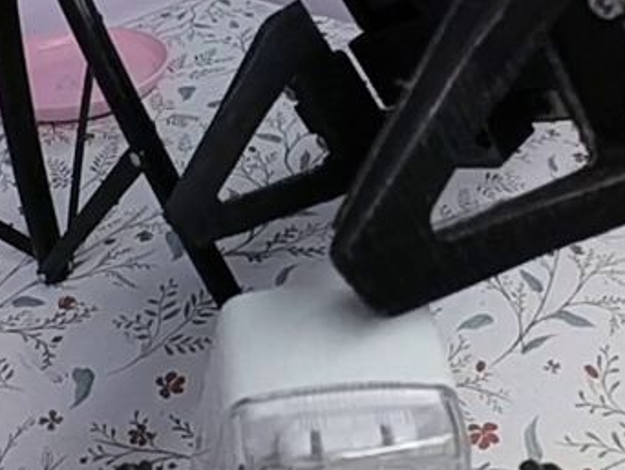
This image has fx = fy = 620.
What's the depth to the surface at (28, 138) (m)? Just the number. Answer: 0.306
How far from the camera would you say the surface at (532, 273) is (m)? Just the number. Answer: 0.414
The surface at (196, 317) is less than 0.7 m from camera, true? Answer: Yes
